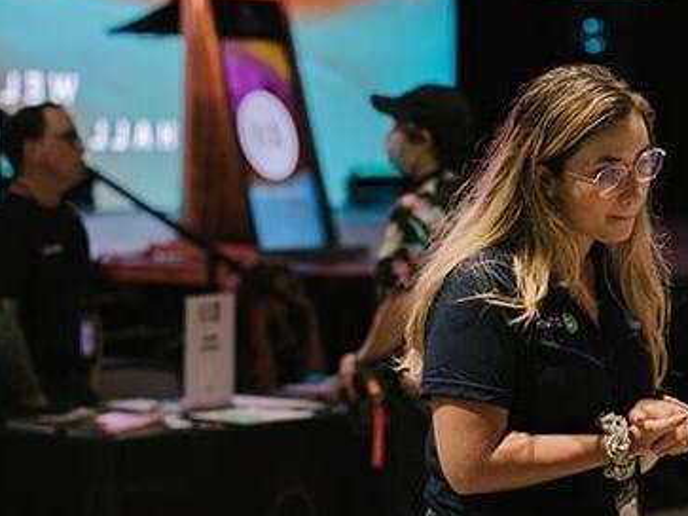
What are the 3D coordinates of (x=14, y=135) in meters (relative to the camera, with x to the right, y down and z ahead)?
(-0.85, -0.31, 6.49)

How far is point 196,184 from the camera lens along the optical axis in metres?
10.5

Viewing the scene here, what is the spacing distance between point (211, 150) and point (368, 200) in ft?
13.3

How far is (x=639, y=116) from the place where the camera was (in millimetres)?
3143

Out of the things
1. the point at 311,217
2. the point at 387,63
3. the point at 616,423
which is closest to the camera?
the point at 616,423

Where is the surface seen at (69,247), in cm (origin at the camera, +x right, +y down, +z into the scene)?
(-71, -3, 653)

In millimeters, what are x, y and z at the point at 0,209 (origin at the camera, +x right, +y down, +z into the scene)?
(-871, -123, 6398)

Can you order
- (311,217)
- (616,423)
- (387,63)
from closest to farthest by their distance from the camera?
(616,423)
(311,217)
(387,63)

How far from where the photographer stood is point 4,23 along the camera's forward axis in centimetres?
1152

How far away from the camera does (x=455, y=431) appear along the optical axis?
3.02 metres

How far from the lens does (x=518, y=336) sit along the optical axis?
3.06 meters

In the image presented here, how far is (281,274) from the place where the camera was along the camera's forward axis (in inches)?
303

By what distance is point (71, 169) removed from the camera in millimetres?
6513

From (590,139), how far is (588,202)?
0.08 m

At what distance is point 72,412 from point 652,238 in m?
3.17

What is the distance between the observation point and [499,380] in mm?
3030

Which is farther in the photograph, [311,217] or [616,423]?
[311,217]

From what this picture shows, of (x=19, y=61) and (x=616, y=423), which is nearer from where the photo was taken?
(x=616, y=423)

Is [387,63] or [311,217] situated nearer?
[311,217]

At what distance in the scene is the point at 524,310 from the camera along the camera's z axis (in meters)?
3.05

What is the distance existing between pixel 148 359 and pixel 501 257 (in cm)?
439

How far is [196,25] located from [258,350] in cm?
315

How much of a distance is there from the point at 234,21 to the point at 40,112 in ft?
14.2
